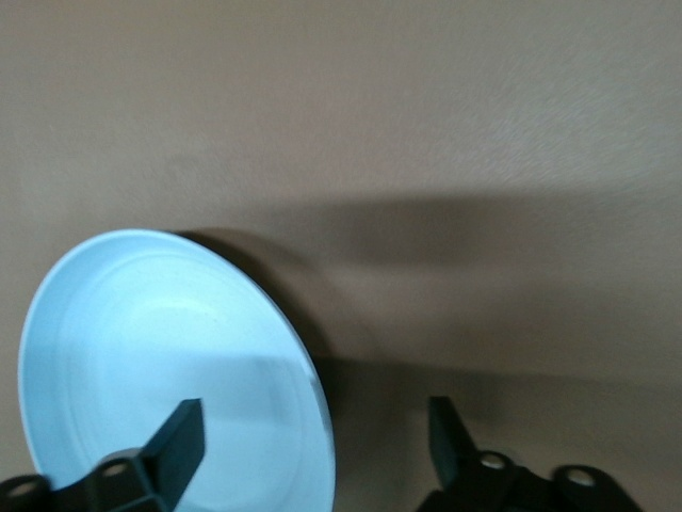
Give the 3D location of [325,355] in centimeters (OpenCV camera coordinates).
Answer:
(-0.9, 4.8, 20.0)

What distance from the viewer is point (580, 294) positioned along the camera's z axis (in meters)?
0.156

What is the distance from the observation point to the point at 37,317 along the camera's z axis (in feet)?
0.759

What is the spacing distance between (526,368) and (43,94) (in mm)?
294

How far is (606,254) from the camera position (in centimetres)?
15.1

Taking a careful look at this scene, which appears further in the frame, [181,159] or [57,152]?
[57,152]

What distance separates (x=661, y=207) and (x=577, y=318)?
4.8 cm

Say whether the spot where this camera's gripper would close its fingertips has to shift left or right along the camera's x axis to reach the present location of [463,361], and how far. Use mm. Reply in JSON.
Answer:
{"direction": "right", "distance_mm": 62}

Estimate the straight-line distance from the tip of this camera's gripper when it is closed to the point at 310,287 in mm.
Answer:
56

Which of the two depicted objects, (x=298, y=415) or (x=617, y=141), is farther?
(x=298, y=415)

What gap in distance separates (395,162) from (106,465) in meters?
0.142

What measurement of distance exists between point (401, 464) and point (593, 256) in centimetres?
12.6

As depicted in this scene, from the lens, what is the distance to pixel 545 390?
167mm

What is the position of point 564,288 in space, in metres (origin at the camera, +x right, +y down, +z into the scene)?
(0.085, 0.012, 0.158)

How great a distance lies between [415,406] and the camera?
18.8cm

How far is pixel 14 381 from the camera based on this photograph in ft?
0.936

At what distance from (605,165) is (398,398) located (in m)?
0.127

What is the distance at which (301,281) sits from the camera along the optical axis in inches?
7.80

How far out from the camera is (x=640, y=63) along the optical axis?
0.454 ft

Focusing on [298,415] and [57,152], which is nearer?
[298,415]

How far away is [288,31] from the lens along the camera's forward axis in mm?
180

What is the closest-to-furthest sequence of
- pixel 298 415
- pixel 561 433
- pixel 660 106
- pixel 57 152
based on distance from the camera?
pixel 660 106 → pixel 561 433 → pixel 298 415 → pixel 57 152

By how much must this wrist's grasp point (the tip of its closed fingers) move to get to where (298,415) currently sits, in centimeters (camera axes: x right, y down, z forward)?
(-1.1, 1.7, 3.7)

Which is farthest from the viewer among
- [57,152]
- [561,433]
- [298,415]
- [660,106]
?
[57,152]

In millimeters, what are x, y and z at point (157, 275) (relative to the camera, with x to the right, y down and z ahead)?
(-99, 10, 218)

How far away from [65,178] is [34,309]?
7.7 cm

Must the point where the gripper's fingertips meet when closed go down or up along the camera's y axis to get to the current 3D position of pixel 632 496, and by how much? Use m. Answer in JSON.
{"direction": "down", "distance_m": 0.034}
